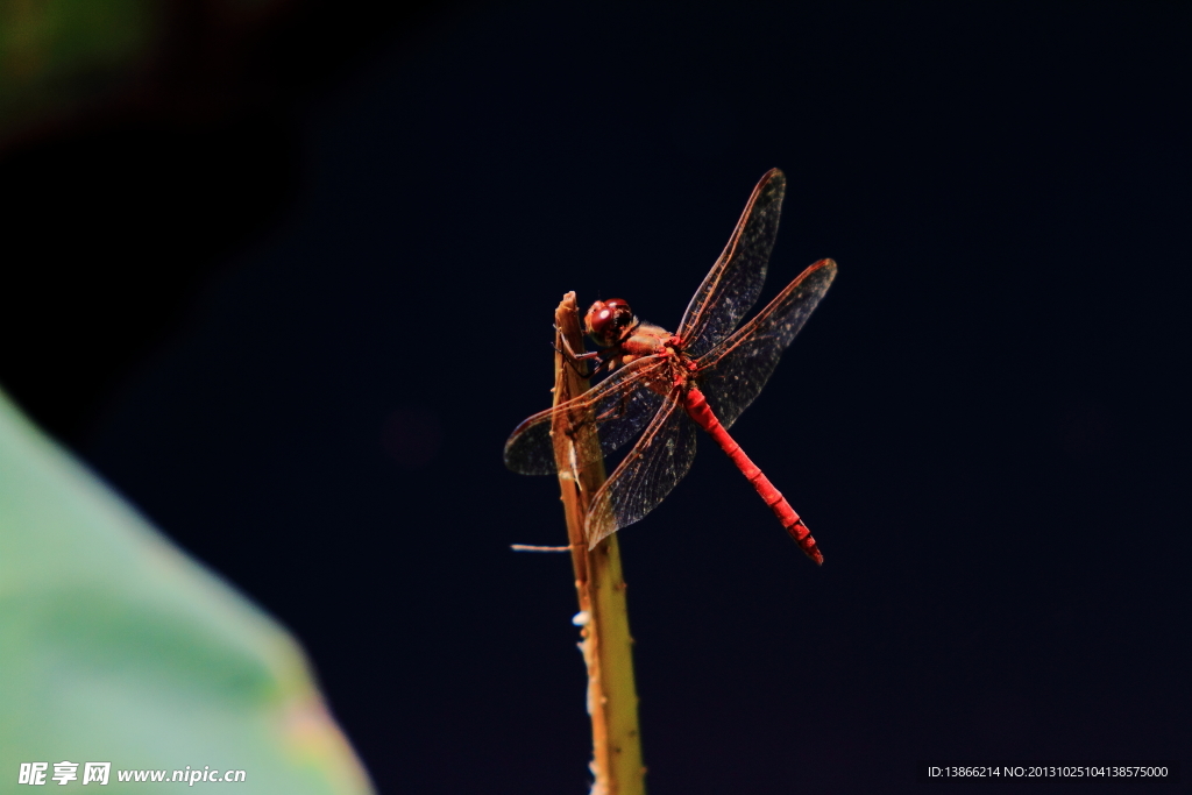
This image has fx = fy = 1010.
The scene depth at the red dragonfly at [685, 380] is 10 centimetres.
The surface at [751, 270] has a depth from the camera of 11 centimetres.
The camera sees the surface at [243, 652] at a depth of 10 centimetres.
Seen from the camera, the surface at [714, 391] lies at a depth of 11 centimetres.
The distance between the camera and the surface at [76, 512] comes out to 10 centimetres.
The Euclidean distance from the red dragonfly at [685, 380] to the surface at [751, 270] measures 2 centimetres.
